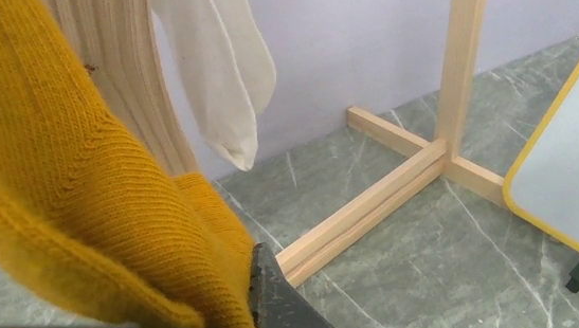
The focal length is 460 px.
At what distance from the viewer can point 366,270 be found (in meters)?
0.40

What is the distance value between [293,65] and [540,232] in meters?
0.29

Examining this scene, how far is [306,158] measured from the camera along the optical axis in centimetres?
53.6

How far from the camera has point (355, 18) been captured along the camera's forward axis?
51.2 centimetres

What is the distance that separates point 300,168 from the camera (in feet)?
1.71

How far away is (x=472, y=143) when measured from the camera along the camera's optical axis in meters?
0.52

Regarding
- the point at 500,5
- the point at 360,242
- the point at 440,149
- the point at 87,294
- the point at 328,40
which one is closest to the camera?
the point at 87,294

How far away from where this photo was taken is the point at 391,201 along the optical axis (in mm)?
438

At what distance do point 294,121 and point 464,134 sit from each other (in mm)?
196

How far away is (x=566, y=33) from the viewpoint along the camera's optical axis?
68.4 centimetres

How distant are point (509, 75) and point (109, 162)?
2.108 feet

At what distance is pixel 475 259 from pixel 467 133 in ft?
0.62

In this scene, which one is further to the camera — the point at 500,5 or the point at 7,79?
the point at 500,5

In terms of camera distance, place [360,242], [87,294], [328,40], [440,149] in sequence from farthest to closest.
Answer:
[328,40] > [440,149] > [360,242] > [87,294]

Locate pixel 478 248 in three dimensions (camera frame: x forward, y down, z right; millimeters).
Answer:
(407, 75, 168)

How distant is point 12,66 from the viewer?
0.09 meters

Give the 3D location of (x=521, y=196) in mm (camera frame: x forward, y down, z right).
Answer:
(405, 29, 203)

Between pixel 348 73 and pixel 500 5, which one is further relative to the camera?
pixel 500 5

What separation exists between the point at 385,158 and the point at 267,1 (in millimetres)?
210

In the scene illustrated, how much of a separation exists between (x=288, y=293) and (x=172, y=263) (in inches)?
1.01

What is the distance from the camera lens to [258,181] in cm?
51.0

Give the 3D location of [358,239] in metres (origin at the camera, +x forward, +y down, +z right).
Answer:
(0.424, 0.071, 0.064)

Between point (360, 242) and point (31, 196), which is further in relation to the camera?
point (360, 242)
